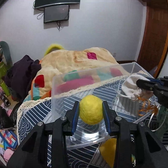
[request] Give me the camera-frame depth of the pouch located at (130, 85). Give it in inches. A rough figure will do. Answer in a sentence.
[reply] The camera is separated from the pouch located at (130, 85) by 6 inches.
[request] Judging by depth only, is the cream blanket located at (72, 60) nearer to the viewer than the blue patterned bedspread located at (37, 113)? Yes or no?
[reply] no
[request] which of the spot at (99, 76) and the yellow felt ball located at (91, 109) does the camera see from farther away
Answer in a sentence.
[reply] Of the spot at (99, 76) and the yellow felt ball located at (91, 109), the one sitting further away is the spot at (99, 76).
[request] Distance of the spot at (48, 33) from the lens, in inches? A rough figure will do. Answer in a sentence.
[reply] The spot at (48, 33) appears at a camera distance of 40 inches.
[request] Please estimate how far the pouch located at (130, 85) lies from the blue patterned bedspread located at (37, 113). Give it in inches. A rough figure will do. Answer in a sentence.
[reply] The 3D distance between the pouch located at (130, 85) and the blue patterned bedspread located at (37, 113) comes to 10 inches.
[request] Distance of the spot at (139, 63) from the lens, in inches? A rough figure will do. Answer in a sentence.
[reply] Seen from the camera, the spot at (139, 63) lies at a depth of 74 inches.
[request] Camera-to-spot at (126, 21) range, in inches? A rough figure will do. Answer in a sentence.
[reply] From the viewpoint of this photo, the spot at (126, 21) is 45 inches away.
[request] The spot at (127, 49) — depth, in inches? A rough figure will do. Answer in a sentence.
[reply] In this image, the depth of the spot at (127, 49) is roughly 66 inches.
